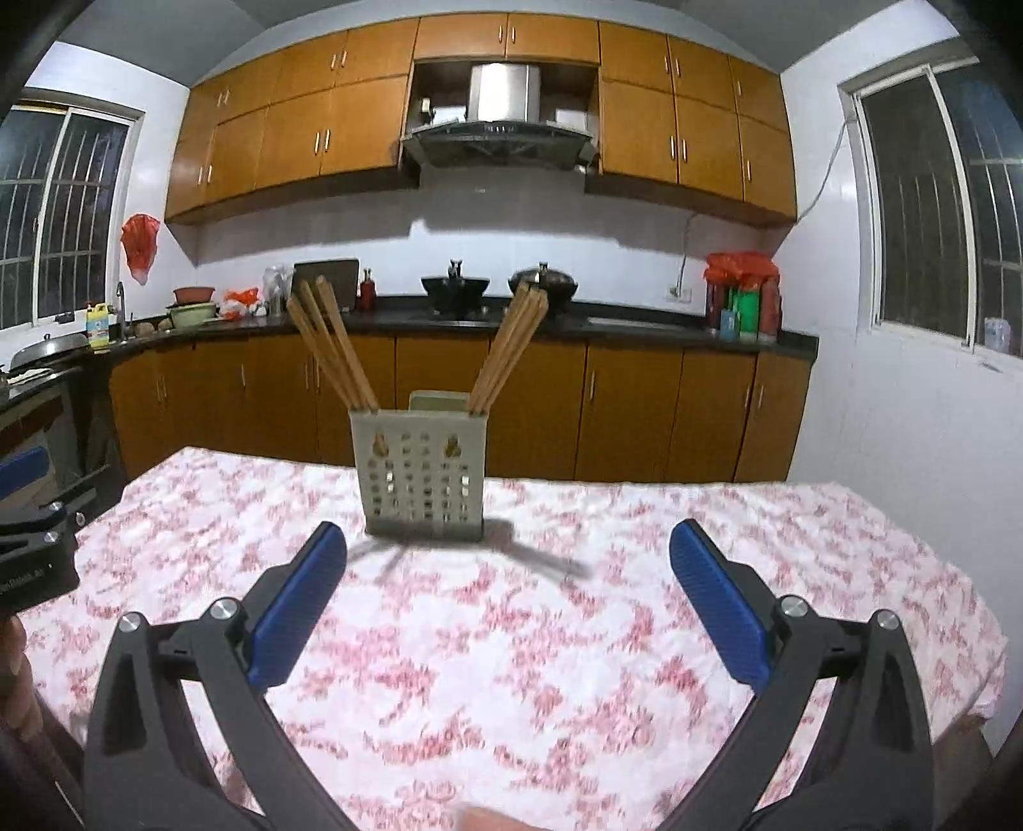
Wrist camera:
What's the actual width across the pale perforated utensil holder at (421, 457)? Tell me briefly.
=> 128 millimetres or so.
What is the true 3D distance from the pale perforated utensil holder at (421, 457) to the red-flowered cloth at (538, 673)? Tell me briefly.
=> About 221 millimetres.
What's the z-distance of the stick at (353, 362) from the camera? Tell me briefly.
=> 323 millimetres or so.
